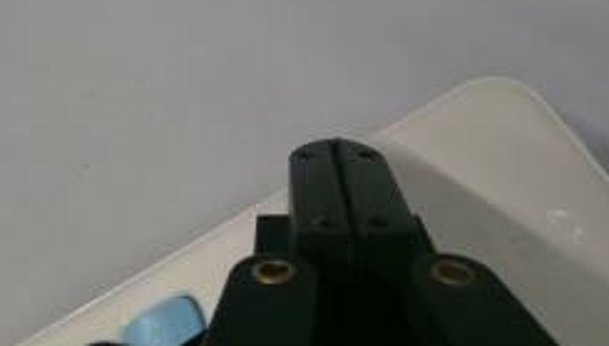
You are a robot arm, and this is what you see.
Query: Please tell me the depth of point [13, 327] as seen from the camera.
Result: Approx. 15cm
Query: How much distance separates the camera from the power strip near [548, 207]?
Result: Approx. 8cm
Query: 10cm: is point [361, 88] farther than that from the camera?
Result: Yes
